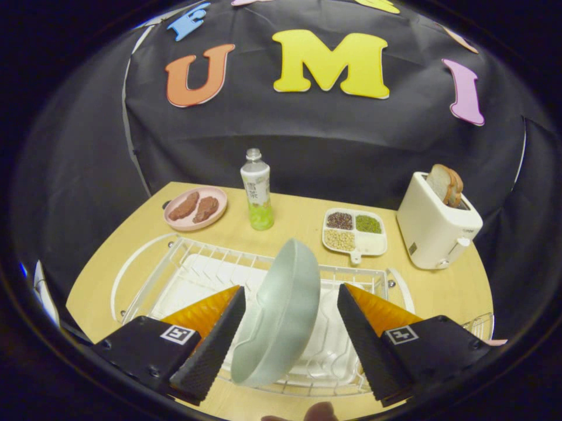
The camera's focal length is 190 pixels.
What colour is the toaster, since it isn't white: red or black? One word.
White
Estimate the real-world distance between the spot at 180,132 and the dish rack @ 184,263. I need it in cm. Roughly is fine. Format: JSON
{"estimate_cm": 57}
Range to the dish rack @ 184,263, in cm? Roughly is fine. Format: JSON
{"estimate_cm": 37}
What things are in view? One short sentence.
There is a bottle, a toaster with bread, a plate of brown food, a divided dish, a bowl in a dish rack, gripper fingers and colourful letters.
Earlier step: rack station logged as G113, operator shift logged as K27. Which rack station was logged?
Rack station G113
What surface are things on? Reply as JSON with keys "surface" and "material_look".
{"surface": "table", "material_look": "light wood"}
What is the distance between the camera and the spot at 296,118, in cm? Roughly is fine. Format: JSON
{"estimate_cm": 51}
